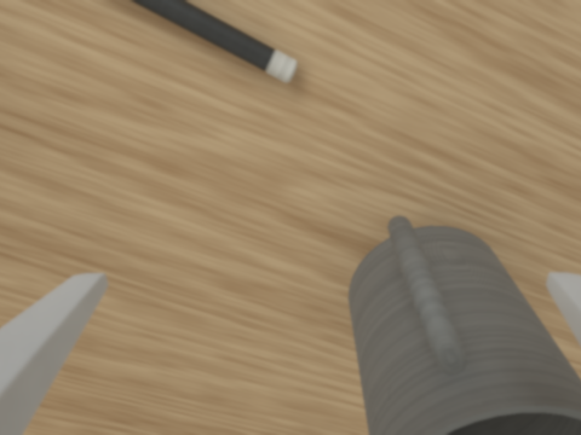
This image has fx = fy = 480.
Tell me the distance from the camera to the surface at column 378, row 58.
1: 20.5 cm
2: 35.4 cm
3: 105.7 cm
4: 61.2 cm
1: 20.5 cm
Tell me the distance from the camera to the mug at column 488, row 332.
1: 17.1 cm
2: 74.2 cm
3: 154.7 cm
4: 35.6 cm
1: 17.1 cm
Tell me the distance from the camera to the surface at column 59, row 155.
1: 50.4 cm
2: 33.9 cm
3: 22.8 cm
3: 22.8 cm
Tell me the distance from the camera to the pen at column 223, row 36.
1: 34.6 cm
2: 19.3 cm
2: 19.3 cm
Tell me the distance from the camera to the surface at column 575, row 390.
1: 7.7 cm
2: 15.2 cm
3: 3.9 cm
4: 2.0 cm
2: 15.2 cm
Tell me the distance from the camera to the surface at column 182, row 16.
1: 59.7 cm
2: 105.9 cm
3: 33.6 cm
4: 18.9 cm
4: 18.9 cm
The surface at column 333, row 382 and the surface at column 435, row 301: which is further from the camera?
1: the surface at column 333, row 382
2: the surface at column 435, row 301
1: the surface at column 333, row 382
